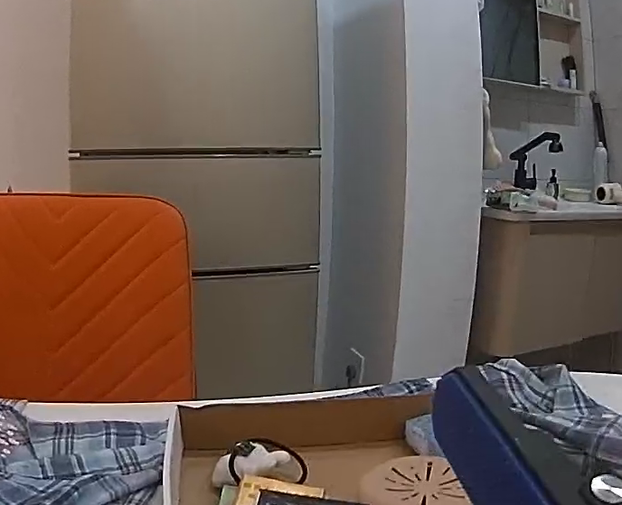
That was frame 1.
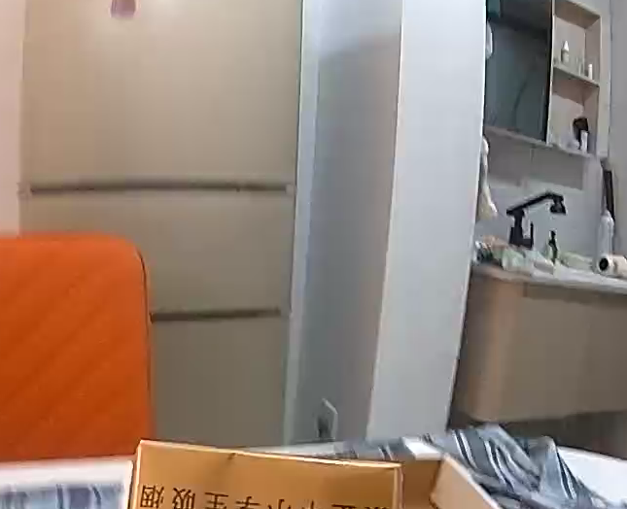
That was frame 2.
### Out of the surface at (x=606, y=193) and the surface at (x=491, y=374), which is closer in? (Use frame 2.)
the surface at (x=491, y=374)

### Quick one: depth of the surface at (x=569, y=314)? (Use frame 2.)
~61.5 inches

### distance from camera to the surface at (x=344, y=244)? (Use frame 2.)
~60.5 inches

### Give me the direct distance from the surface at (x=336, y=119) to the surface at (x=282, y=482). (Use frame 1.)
~58.1 inches

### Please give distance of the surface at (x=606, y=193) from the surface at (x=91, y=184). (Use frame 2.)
~74.8 inches

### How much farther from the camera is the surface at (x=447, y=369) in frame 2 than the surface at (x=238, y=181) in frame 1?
13.4 inches

